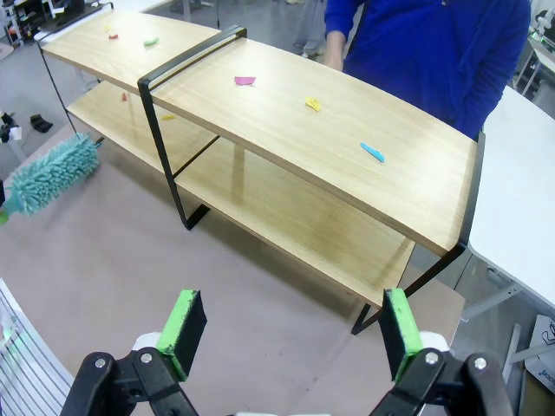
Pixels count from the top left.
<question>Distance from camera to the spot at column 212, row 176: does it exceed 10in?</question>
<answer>yes</answer>
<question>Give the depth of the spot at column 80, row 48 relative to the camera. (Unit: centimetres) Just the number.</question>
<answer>44.4</answer>
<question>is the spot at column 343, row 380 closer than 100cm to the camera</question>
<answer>yes</answer>
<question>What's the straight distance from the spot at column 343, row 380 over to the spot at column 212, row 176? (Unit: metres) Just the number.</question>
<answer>0.431</answer>
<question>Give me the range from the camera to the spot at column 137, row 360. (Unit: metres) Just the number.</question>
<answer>0.088</answer>
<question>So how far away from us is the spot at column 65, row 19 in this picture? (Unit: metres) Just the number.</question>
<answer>1.304</answer>
